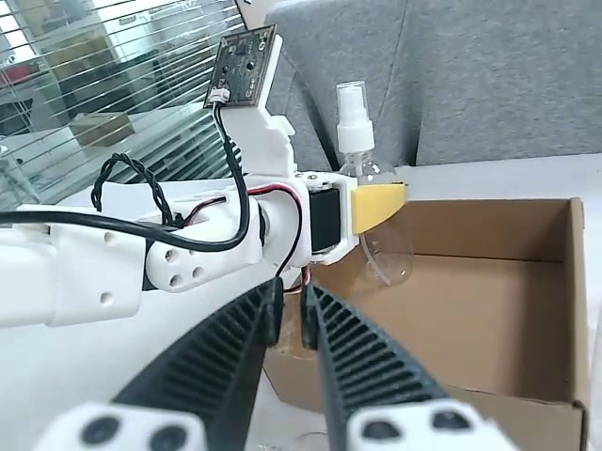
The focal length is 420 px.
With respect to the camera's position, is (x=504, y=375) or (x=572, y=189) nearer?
(x=504, y=375)

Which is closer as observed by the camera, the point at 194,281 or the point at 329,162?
the point at 194,281

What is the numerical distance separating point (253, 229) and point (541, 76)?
1.014 ft

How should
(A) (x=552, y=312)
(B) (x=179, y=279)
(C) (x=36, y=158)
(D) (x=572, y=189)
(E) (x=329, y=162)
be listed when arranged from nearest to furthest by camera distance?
1. (B) (x=179, y=279)
2. (A) (x=552, y=312)
3. (D) (x=572, y=189)
4. (E) (x=329, y=162)
5. (C) (x=36, y=158)

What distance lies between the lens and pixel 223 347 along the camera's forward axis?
0.100 meters

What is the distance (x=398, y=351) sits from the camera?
0.314ft

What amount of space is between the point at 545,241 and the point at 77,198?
70.0cm

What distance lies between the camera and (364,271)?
35.6 cm

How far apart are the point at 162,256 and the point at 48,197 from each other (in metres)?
0.716

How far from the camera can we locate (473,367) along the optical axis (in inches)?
9.93

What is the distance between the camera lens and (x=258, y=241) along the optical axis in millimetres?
210

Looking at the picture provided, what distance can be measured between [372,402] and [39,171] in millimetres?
880

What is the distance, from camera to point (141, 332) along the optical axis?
374 millimetres

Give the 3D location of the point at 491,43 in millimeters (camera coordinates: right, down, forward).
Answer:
(154, -156, 364)

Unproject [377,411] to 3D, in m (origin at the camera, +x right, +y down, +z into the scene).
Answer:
(0.012, 0.034, 0.078)

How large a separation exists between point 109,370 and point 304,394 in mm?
187

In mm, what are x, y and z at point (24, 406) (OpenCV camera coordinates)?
(-225, 142, 333)

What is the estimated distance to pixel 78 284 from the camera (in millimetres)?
162

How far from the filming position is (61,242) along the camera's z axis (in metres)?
0.157

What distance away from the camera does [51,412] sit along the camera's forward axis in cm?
32.0

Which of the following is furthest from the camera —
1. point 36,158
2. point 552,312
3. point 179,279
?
point 36,158

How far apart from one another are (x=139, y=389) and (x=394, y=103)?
404 mm
